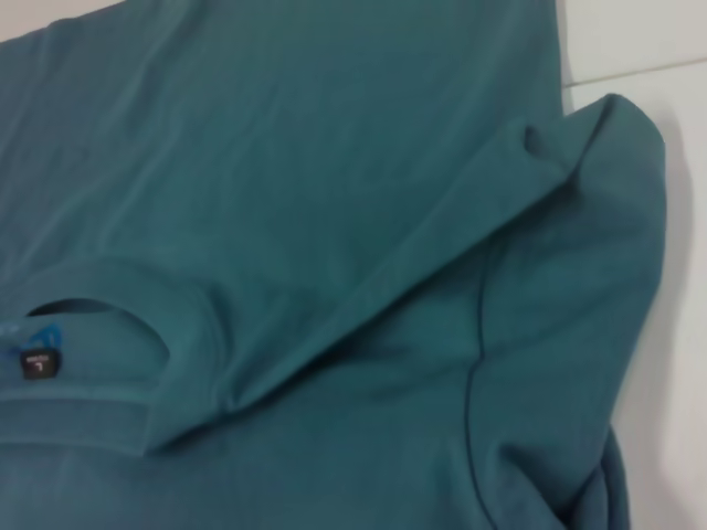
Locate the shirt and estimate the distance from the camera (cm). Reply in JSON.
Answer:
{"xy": [333, 145], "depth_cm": 32.9}

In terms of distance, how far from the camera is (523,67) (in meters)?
0.314

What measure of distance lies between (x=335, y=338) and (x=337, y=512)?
0.220 feet

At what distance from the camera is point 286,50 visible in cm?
38.5

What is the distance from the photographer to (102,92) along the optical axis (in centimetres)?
42.8

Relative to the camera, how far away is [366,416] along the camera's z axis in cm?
24.1

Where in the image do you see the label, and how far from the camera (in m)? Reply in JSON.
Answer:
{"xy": [39, 362], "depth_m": 0.313}

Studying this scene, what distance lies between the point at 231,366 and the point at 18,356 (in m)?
0.120

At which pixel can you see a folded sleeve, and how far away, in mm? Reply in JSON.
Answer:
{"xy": [597, 188], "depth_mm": 257}

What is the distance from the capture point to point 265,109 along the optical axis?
0.362 meters

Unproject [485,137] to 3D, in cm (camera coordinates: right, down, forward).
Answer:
(5.6, -5.8, 29.8)

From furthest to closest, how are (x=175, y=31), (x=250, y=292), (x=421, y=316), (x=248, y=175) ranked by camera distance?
(x=175, y=31) → (x=248, y=175) → (x=250, y=292) → (x=421, y=316)

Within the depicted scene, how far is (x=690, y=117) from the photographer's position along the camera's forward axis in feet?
0.879

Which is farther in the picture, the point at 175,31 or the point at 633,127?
the point at 175,31

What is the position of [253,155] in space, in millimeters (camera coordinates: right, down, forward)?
(-55, -58, 345)

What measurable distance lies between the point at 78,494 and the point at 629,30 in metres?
0.307

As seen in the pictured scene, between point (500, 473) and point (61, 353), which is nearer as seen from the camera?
point (500, 473)

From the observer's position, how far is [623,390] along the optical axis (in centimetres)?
22.0

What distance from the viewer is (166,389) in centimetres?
28.1

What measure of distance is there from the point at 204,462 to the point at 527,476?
120 mm
